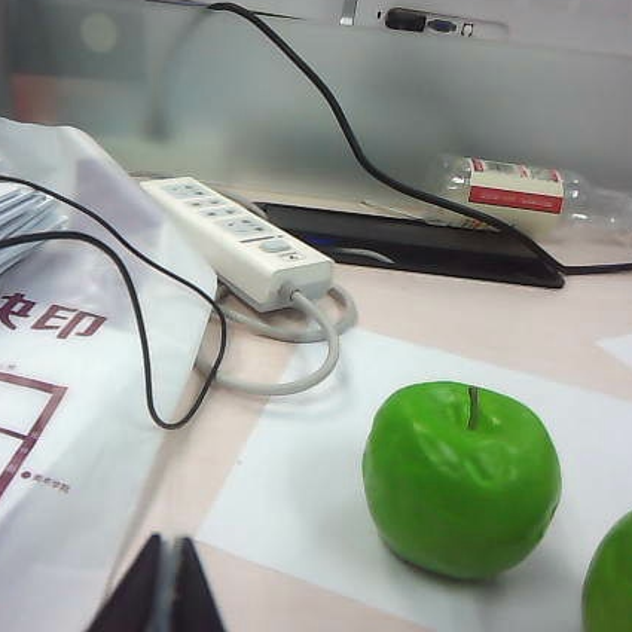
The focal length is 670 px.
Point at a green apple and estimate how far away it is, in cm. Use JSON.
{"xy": [458, 461], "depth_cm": 25.8}
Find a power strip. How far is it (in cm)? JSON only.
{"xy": [255, 256], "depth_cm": 45.0}
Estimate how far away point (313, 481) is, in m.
0.332
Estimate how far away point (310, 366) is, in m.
0.420
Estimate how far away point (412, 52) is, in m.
0.614
